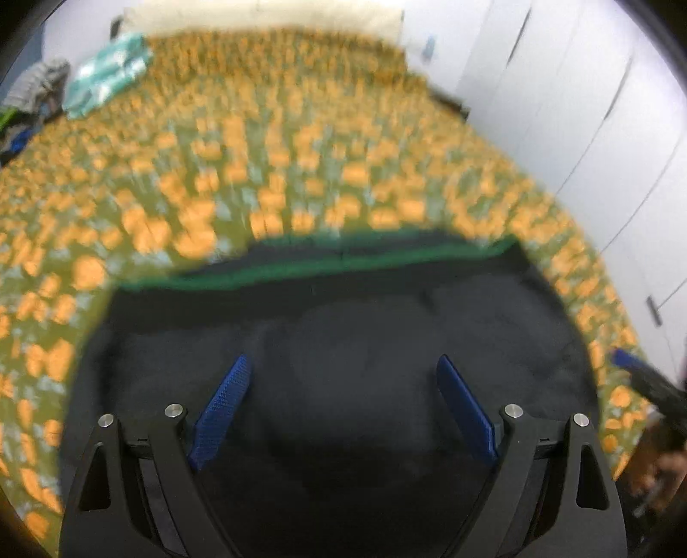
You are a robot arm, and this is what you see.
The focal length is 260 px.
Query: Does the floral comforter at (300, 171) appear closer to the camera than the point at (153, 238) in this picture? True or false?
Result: False
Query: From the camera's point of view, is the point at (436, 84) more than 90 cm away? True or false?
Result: True
